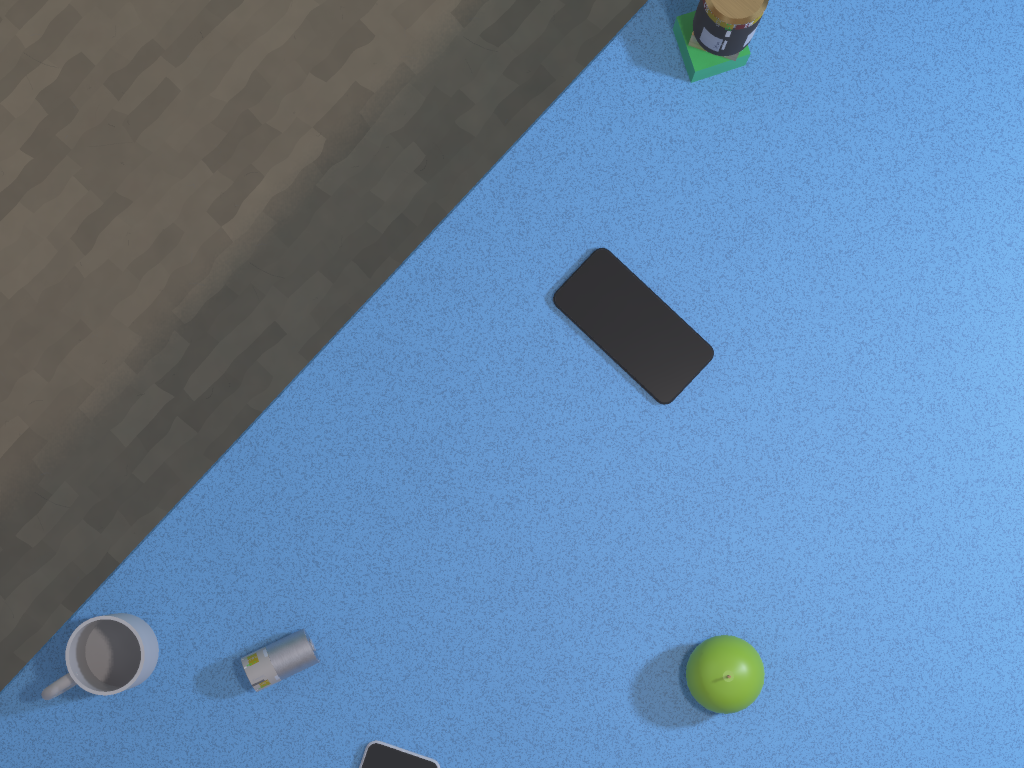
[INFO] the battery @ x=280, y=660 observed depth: 2.11 m
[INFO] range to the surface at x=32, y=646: 2.79 m
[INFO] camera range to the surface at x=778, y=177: 2.17 m
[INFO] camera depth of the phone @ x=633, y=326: 2.15 m
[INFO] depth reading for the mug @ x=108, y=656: 2.13 m
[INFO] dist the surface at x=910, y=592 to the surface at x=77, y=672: 0.73 m
